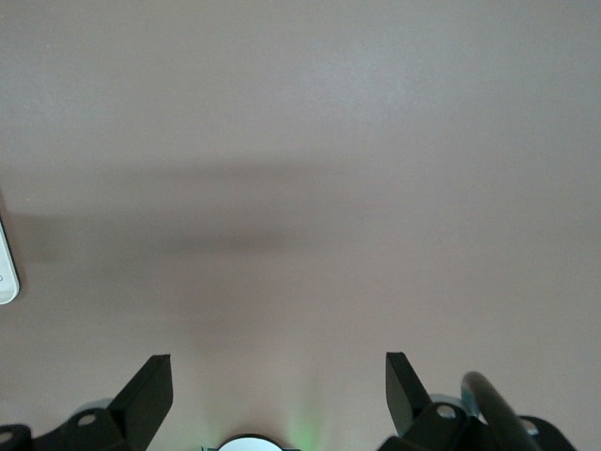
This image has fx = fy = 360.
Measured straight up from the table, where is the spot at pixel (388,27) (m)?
Approx. 0.000 m.
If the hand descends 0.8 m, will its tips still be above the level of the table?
No.
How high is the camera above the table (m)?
Approx. 0.531 m.
